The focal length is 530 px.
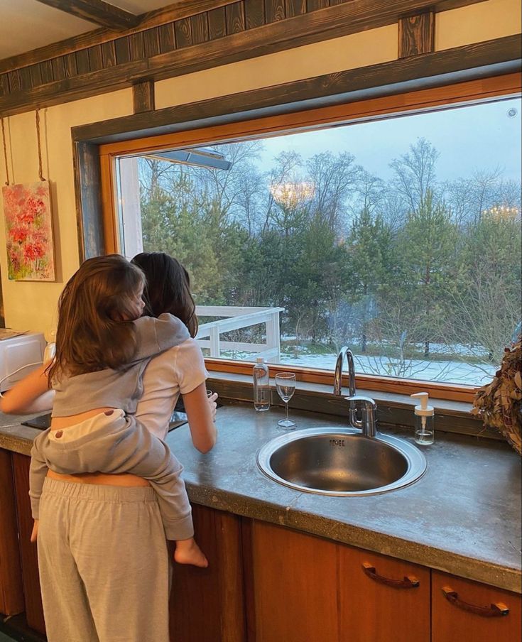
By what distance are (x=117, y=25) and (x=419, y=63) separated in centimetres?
115

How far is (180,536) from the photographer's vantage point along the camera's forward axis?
1377 mm

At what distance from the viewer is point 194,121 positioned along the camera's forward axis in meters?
2.04

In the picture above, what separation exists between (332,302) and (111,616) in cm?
126

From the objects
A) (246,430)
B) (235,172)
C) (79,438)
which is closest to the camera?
(79,438)

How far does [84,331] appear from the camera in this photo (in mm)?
1294

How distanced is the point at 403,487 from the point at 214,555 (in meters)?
0.55

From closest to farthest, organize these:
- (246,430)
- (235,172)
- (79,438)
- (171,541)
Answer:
(79,438), (171,541), (246,430), (235,172)

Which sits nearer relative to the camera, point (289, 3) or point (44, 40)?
point (289, 3)

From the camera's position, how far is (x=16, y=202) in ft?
8.46

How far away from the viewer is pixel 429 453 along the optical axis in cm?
159

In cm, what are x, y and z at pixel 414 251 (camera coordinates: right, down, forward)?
(53, -24, 184)

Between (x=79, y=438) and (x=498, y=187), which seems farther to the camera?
(x=498, y=187)

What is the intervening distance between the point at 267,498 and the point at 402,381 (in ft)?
2.56

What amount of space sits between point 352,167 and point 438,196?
0.33 metres

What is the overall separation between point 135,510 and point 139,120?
1.54m

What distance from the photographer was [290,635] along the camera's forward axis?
1.38m

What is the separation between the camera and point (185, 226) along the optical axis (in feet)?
7.80

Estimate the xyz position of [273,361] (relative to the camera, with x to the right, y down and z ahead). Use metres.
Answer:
(0.05, 0.17, 2.22)

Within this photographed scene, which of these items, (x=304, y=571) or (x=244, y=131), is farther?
(x=244, y=131)

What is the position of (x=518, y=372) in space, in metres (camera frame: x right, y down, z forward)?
(0.68, 0.14, 1.40)

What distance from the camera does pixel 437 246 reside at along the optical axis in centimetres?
179

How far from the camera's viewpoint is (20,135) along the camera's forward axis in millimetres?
2566
